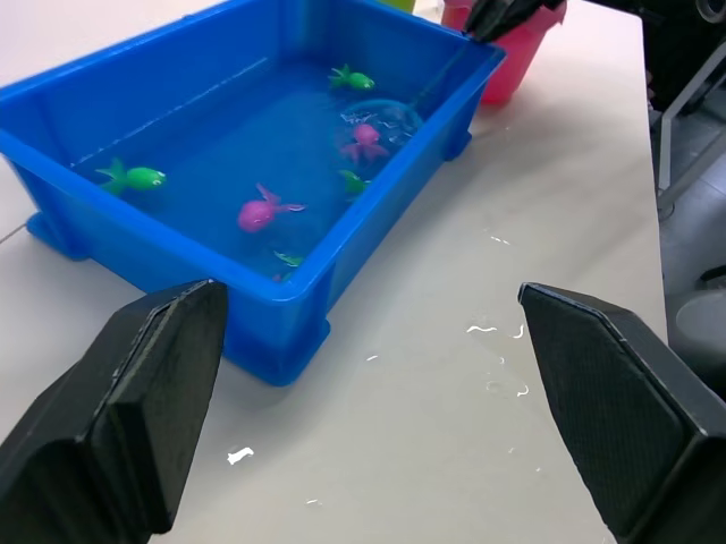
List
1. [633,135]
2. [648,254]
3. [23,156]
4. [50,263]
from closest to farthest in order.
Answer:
[23,156], [50,263], [648,254], [633,135]

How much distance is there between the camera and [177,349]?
7.0 cm

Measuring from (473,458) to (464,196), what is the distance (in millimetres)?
215

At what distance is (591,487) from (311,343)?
17.5 centimetres

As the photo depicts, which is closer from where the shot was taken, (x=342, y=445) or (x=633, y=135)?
(x=342, y=445)

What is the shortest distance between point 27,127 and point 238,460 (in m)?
0.208

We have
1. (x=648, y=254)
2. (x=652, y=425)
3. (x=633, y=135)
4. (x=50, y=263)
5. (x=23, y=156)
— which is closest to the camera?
(x=652, y=425)

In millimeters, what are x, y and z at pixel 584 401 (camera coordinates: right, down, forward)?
(39, 22, 76)

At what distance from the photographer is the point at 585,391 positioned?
0.075 metres

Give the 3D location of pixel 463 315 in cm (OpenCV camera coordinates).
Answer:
(6.7, 2.7, 28.6)

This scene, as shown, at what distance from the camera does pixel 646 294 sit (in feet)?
1.063

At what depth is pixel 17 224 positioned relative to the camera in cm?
26.5

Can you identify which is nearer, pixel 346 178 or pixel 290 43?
pixel 346 178

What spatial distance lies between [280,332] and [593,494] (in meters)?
0.142

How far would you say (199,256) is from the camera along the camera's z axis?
0.596ft

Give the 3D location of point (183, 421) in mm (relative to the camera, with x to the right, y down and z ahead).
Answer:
(-29, 24, 72)

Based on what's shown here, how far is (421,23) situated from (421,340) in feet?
0.862

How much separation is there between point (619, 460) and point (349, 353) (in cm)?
19.4

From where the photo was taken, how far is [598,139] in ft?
1.526

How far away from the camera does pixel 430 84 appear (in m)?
0.387

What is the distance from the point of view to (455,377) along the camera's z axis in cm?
25.4

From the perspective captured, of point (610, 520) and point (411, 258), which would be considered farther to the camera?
point (411, 258)

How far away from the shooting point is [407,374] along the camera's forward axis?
0.825ft
